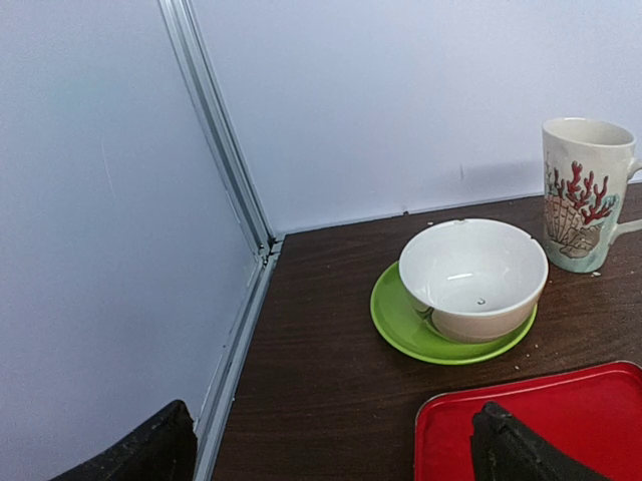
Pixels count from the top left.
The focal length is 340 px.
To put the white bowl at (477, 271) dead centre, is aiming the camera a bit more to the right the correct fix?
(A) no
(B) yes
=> B
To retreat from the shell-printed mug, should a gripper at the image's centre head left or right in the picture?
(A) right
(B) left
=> B
